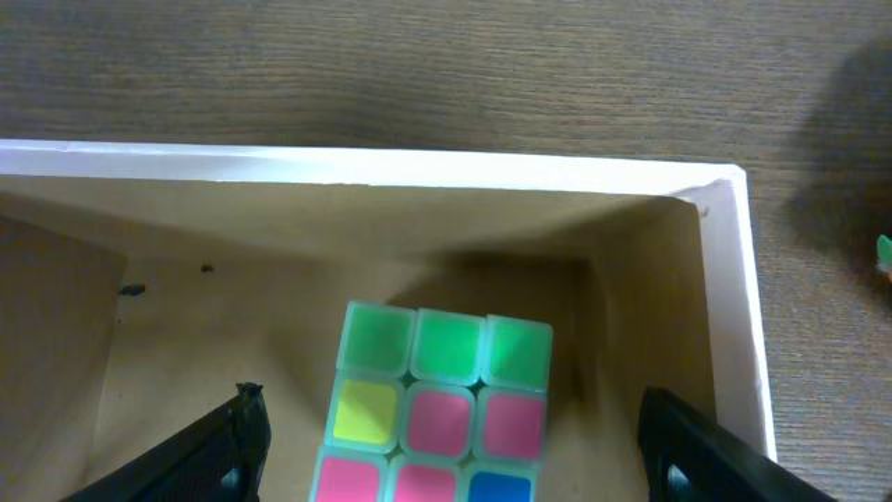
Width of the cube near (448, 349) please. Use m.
approx. 0.018 m
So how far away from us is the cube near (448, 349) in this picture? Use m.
approx. 0.121 m
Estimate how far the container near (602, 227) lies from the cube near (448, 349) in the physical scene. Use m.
approx. 0.053 m
